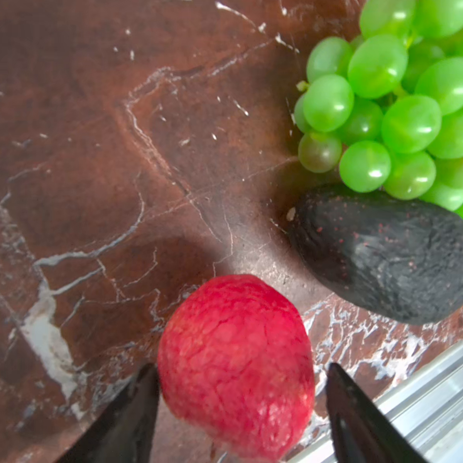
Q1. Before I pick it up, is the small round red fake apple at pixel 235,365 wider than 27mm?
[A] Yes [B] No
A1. A

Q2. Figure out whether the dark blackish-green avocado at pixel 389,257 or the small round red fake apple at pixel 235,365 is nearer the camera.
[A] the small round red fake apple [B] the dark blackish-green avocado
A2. A

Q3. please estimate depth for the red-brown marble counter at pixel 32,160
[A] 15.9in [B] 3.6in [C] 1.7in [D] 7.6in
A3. B

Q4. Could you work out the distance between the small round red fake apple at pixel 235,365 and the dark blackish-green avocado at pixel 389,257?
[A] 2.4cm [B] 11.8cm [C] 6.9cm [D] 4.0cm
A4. C

